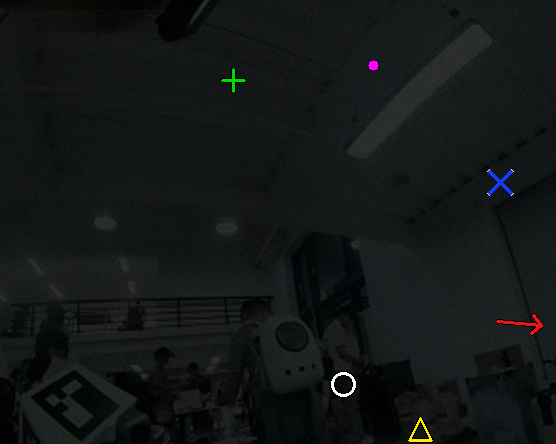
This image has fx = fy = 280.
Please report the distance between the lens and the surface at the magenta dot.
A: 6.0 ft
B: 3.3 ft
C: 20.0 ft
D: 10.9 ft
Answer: A
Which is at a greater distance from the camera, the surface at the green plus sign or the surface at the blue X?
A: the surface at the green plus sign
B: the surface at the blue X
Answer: B
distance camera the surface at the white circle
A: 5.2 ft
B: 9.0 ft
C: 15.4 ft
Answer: B
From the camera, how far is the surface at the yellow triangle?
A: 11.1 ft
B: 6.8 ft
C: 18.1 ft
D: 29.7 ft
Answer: B
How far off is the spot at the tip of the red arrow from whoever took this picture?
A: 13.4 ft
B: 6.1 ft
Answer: B
